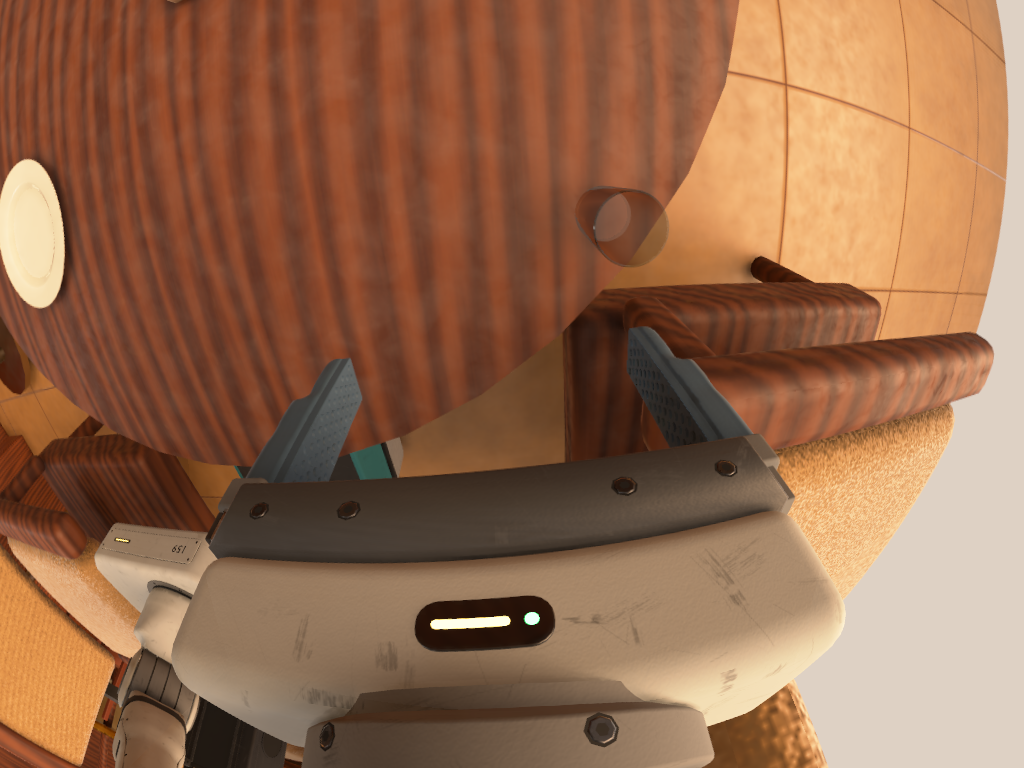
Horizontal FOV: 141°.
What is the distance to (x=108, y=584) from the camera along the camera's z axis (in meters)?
0.543

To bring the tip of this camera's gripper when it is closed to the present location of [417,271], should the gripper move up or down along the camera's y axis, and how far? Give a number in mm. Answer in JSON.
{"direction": "up", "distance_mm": 118}

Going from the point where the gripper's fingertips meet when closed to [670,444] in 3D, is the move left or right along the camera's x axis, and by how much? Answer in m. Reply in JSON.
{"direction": "right", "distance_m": 0.059}

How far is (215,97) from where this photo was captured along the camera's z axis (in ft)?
1.019

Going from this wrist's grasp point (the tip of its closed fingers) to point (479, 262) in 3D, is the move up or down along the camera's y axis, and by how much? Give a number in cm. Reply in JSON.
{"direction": "up", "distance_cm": 12.7}

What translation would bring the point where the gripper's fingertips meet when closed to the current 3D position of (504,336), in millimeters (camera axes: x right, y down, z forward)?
(0, -49, 332)

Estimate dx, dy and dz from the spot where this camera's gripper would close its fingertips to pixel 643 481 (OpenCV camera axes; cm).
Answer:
(3.2, 2.6, -9.2)

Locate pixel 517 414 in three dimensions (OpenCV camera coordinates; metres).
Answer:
(0.016, 0.087, 1.189)

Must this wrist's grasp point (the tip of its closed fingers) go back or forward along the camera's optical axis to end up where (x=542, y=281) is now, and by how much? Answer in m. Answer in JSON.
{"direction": "forward", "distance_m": 0.300}

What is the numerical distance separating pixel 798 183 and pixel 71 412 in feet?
9.144

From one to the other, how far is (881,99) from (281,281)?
1628mm

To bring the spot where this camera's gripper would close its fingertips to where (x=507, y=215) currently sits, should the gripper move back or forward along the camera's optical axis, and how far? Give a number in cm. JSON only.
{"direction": "forward", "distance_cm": 25.9}

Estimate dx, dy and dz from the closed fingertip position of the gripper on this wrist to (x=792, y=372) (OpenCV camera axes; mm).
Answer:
(273, -3, 167)

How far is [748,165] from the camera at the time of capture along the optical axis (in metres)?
0.847

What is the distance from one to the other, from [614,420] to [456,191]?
0.458 meters

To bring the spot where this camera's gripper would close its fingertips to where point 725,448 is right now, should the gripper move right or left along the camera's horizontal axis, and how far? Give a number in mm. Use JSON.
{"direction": "right", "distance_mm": 51}

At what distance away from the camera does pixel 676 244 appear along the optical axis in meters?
0.957

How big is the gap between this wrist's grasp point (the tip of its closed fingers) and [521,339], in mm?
339

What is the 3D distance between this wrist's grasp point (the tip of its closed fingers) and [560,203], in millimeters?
322

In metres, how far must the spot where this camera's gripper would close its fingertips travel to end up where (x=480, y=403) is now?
1.003
